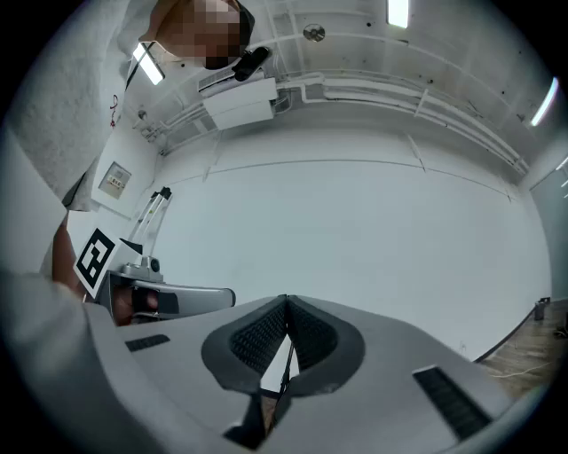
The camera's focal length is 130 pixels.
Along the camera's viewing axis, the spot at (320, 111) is 1.59 metres out.
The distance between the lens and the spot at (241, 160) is 1.46 metres.
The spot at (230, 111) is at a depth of 1.31 metres.
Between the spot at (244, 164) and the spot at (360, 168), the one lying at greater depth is the spot at (244, 164).
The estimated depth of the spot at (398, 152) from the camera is 1.12 metres.
